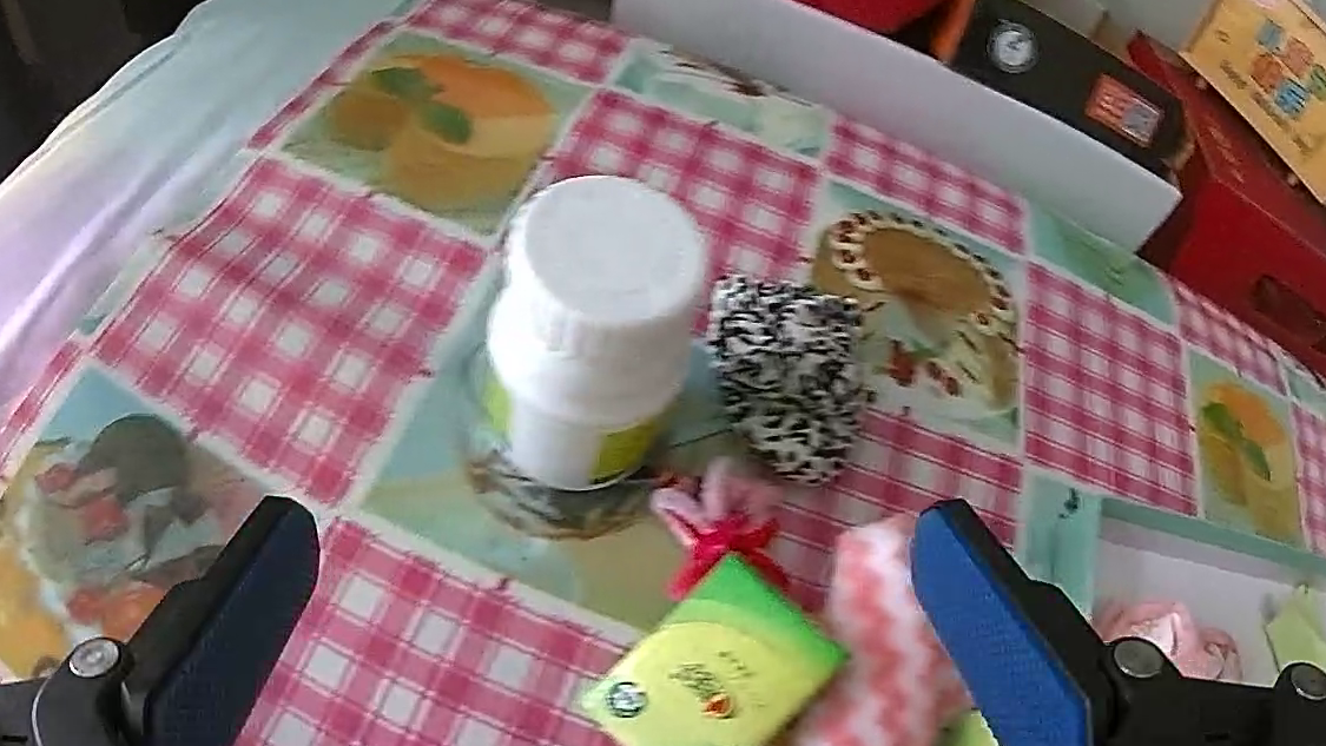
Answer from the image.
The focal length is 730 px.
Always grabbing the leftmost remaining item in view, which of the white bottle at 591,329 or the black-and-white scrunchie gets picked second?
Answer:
the black-and-white scrunchie
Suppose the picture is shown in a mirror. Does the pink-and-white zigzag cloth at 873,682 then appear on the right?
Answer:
no
